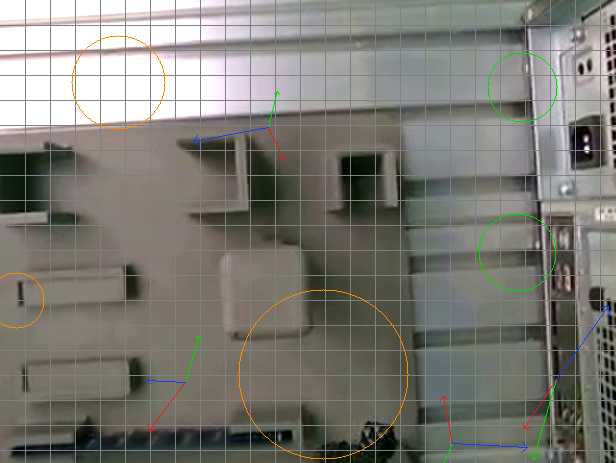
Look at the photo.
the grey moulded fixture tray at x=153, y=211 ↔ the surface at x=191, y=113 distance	55 mm
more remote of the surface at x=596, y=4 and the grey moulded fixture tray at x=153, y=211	the grey moulded fixture tray at x=153, y=211
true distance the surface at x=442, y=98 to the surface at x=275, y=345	156 mm
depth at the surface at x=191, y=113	376 mm
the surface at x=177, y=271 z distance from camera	371 mm
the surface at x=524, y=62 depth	377 mm
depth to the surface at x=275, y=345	373 mm
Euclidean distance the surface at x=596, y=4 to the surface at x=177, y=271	238 mm
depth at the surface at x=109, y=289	360 mm
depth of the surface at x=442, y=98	379 mm
